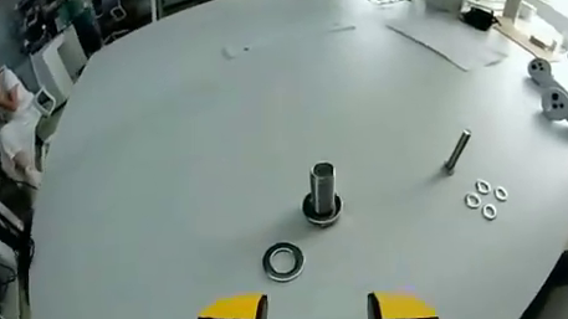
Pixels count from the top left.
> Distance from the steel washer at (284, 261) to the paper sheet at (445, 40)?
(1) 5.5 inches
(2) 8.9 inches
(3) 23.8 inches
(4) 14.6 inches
(3) 23.8 inches
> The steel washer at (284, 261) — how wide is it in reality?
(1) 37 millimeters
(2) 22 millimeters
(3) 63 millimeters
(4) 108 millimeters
(1) 37 millimeters
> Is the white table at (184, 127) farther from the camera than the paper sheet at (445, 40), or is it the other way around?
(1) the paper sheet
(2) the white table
(1) the paper sheet
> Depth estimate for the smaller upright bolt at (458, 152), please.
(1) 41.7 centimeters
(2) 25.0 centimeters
(2) 25.0 centimeters
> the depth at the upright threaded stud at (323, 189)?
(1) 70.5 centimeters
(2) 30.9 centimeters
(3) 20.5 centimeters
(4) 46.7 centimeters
(3) 20.5 centimeters
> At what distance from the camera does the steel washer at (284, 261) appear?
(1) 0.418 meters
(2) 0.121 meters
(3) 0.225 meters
(3) 0.225 meters
